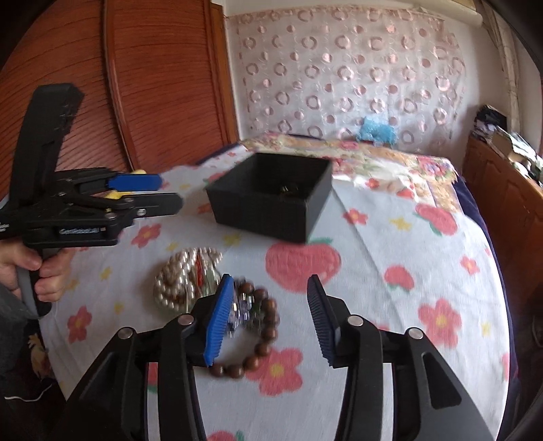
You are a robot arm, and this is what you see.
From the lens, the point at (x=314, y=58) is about 1.44 m away.
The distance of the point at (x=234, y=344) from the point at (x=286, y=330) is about 0.04 m.
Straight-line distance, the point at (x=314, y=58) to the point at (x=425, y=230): 2.02 m.
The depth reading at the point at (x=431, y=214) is 0.25 m.
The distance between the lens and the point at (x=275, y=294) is 0.19 m.
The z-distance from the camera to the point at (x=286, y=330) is 0.16 m.
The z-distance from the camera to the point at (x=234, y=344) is 0.15 m.
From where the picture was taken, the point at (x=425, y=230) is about 0.23 m away.
